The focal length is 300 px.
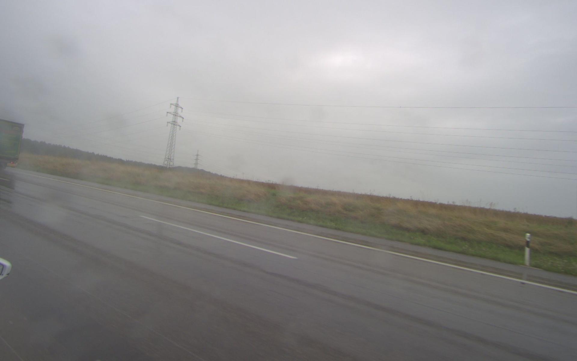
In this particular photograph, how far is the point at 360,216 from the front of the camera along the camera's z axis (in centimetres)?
1698

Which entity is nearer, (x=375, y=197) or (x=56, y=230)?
(x=56, y=230)

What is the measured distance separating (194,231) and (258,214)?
8186mm

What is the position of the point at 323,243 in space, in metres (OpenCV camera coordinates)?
(1.03, 1.63, 9.17)

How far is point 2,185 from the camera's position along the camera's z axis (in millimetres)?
22968

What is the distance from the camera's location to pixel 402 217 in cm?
1620

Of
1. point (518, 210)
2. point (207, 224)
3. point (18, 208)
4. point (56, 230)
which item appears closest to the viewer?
point (56, 230)

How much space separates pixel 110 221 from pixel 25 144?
75.5 ft

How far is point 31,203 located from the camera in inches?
950

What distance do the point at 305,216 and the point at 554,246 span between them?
1170cm

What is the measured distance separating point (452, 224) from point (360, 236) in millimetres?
5714

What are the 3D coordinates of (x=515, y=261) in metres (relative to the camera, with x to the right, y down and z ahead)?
(8.17, 2.55, 10.74)

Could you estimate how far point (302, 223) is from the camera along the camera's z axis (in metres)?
15.1

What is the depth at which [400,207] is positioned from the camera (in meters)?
17.5

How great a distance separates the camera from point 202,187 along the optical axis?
80.9ft

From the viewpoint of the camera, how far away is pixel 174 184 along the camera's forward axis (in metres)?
26.0

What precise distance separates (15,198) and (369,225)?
27092 millimetres

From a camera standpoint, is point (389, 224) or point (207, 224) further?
point (389, 224)

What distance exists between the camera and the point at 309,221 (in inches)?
597

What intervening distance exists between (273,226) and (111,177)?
25.9 m

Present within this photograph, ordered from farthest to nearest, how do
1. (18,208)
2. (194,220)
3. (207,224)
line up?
(18,208) → (194,220) → (207,224)

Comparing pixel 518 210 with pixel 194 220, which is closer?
pixel 194 220

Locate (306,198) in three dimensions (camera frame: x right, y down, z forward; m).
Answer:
(1.15, 0.64, 20.30)
